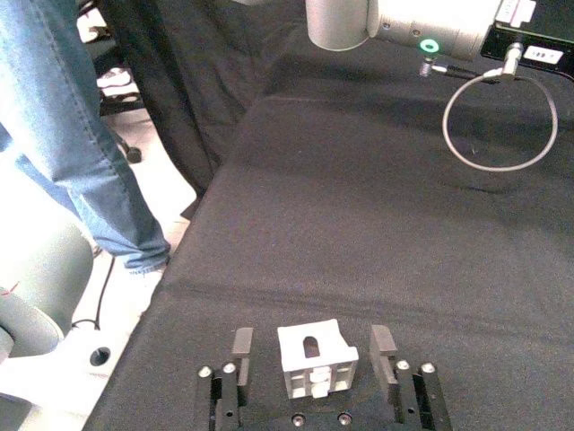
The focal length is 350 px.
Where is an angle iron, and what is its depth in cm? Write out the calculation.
Position in the image: (314, 358)
Edges: (282, 365), (358, 353)
Size in the image = √((358 − 282)² + (365 − 353)²) = 77 px
Actual size ≈ 3.5 cm
Distance = focal length × actual size ÷ size in the image = 350 × 3.5 ÷ 77 = 15.9 cm
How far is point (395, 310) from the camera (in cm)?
22.1
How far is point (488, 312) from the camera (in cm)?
21.8
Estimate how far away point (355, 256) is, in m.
0.25
